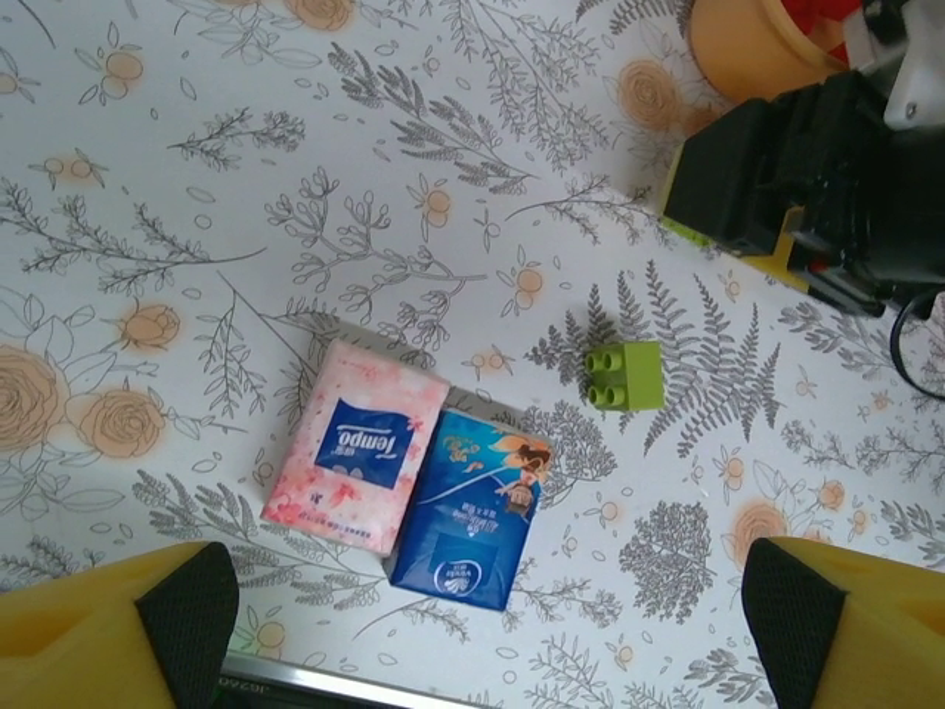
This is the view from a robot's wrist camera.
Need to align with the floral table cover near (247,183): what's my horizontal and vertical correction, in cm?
10.1 centimetres left and 3.1 centimetres up to line up with the floral table cover.
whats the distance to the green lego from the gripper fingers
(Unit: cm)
18.3 centimetres from the fingertips.
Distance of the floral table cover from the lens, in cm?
The camera is 24.5 centimetres from the floral table cover.
